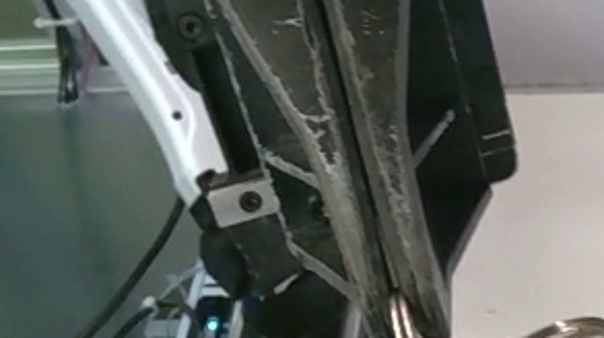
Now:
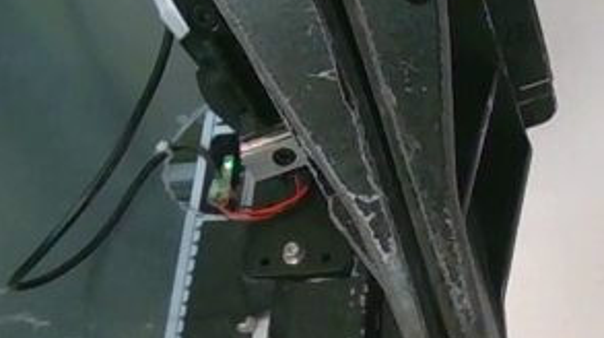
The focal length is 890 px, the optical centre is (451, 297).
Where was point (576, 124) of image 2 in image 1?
[552, 317]
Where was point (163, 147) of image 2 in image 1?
[150, 302]
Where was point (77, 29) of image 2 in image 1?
[78, 184]
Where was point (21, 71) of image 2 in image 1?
[17, 216]
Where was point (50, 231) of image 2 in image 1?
out of view
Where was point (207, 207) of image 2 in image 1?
out of view
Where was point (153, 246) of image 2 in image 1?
out of view
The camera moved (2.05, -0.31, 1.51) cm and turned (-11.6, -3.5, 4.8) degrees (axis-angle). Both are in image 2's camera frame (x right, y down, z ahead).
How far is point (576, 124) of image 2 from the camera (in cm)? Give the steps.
In image 1: (552, 317)
Lens distortion: small
Without the rotation = (552, 317) rotated by (11.6, 3.5, -4.8) degrees = (604, 123)
Disparity in x = 604 − 576 = 28 px
Pixels from centre = 604 − 451 = 153 px
Depth = (focal length × move right − pixels from centre × move ahead) ÷ disparity = (890 × 2.05 − 153 × 1.51) ÷ 28 = (1824.5 − 231.03) ÷ 28 = 1593.47 ÷ 28 = 56.9 cm
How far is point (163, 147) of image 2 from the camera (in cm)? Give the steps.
In image 1: (150, 302)
Lens distortion: small
Without the rotation = (150, 302) rotated by (11.6, 3.5, -4.8) degrees = (199, 144)
Disparity in x = 199 − 163 = 36 px
Pixels from centre = 199 − 451 = -252 px
Depth = (focal length × move right − pixels from centre × move ahead) ÷ disparity = (890 × 2.05 − (-252) × 1.51) ÷ 36 = (1824.5 − (-380.52)) ÷ 36 = 2205.02 ÷ 36 = 61.3 cm
